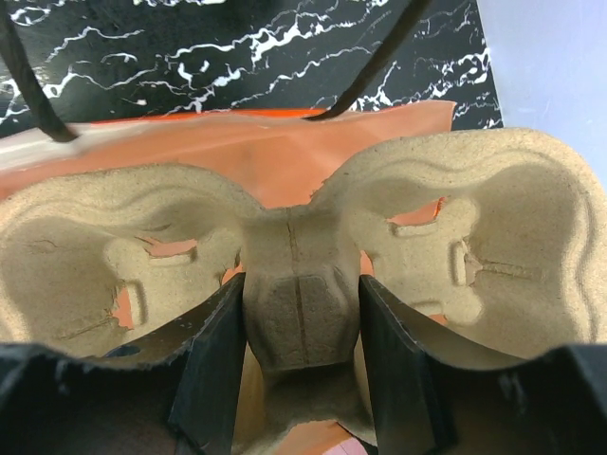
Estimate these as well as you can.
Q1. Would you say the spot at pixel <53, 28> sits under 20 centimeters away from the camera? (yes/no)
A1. No.

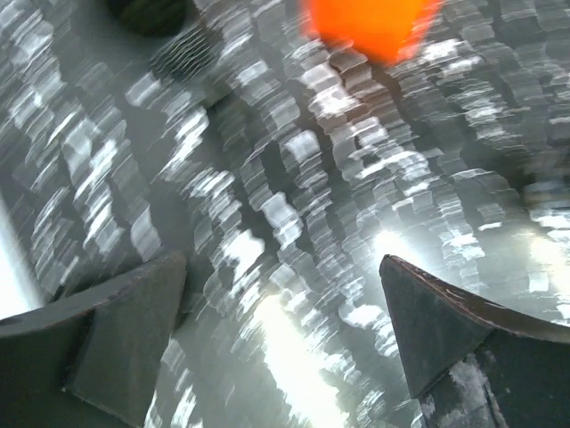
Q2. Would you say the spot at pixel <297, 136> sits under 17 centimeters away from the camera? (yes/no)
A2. No.

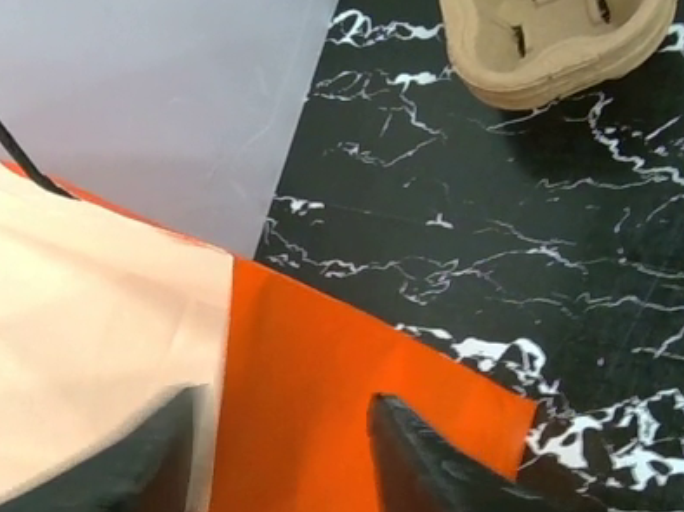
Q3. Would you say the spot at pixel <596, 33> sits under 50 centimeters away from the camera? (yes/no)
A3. Yes.

